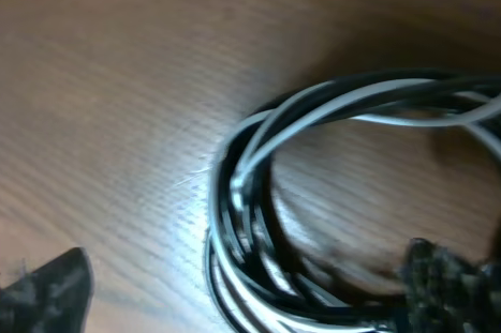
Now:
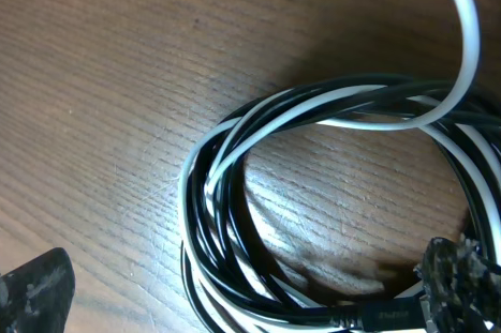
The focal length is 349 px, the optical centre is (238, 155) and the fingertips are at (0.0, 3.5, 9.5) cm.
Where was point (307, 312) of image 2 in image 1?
[332, 311]
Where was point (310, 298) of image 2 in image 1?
[336, 297]
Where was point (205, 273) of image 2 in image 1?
[231, 269]
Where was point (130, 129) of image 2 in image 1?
[154, 120]
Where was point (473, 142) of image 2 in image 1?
out of view
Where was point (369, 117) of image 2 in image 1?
[408, 112]
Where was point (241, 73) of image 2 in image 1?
[273, 64]
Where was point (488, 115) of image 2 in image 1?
out of view
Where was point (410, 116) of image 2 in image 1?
[454, 112]
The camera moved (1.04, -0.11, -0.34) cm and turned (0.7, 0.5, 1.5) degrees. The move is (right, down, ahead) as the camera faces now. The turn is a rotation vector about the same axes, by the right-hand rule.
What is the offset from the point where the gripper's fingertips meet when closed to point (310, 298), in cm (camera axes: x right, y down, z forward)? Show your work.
Match in image 1: (336, 297)
Lens distortion: small
Without the rotation = (336, 297) rotated by (-0.7, -0.5, -1.5) degrees = (337, 299)
Parallax in x = 337 − 310 = 27 px
Pixels from centre = 337 − 238 = 99 px
Depth = (focal length × move right − pixels from centre × move ahead) / parallax = (349 × 1.04 − 99 × (-0.34)) / 27 = (362.96 − (-33.66)) / 27 = 396.62 / 27 = 14.7 cm
Right of the camera = (x − centre x) × depth / focal length = (310 − 238) × 14.7 / 349 = 3.0 cm
Down from the camera = (y − centre y) × depth / focal length = (298 − 155) × 14.7 / 349 = 6.0 cm
Offset = (right, down, depth) − fingertips = (3.0, 6.0, 14.7) − (0.0, 3.5, 9.5) = (3.0, 2.5, 5.2) cm
Would closing now pinch that exact spot? no
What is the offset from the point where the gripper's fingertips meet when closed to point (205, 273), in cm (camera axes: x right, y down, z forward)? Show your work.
Match in image 1: (231, 269)
Lens distortion: small
Without the rotation = (231, 269) rotated by (-0.7, -0.5, -1.5) degrees = (231, 274)
Parallax in x = 231 − 205 = 26 px
Pixels from centre = 231 − 238 = -7 px
Depth = (focal length × move right − pixels from centre × move ahead) / parallax = (349 × 1.04 − (-7) × (-0.34)) / 26 = (362.96 − 2.38) / 26 = 360.58 / 26 = 13.9 cm
Right of the camera = (x − centre x) × depth / focal length = (205 − 238) × 13.9 / 349 = -1.3 cm
Down from the camera = (y − centre y) × depth / focal length = (273 − 155) × 13.9 / 349 = 4.7 cm
Offset = (right, down, depth) − fingertips = (-1.3, 4.7, 13.9) − (0.0, 3.5, 9.5) = (-1.3, 1.2, 4.4) cm
Would closing now pinch that exact spot? no
